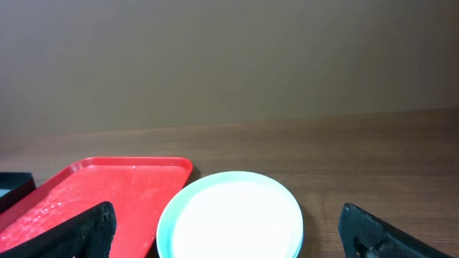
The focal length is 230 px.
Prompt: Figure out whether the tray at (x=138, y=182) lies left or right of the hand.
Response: left

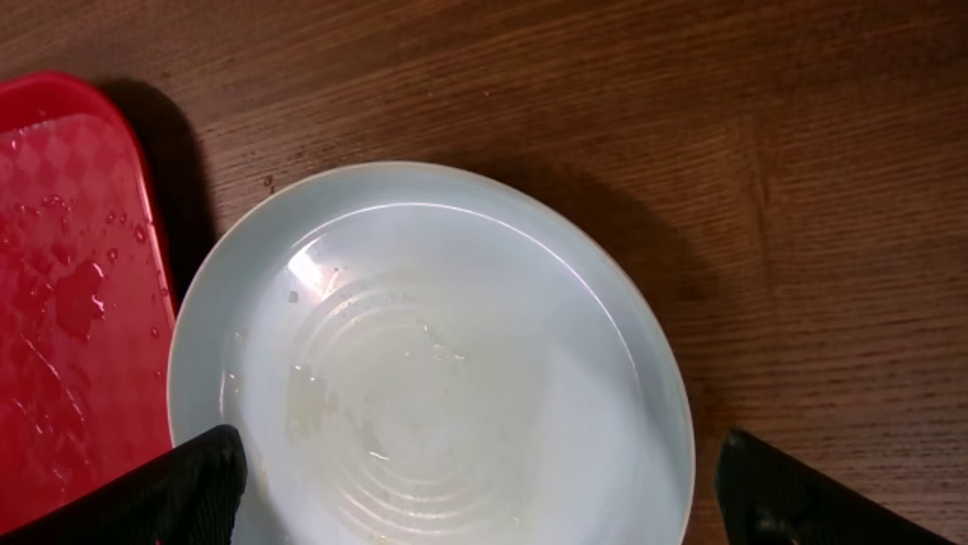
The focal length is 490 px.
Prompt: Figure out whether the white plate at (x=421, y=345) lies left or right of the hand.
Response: left

